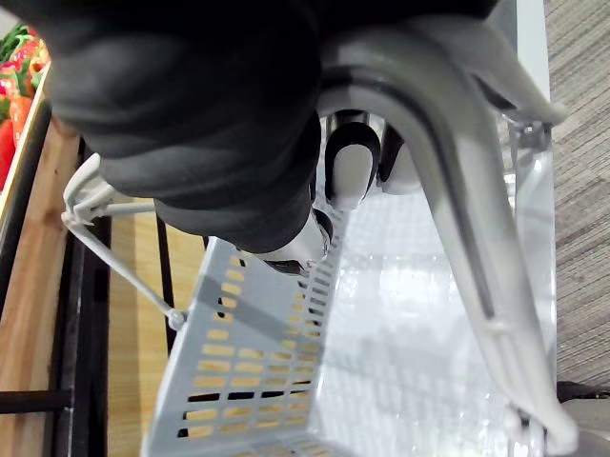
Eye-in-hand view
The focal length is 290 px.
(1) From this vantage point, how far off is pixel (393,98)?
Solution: approximately 6.2 cm
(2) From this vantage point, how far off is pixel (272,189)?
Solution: approximately 6.7 cm
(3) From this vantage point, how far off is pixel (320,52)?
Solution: approximately 5.6 cm
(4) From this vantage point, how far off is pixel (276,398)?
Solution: approximately 30.4 cm
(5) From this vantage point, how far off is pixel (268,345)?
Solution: approximately 30.4 cm
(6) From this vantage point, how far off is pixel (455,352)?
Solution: approximately 26.2 cm
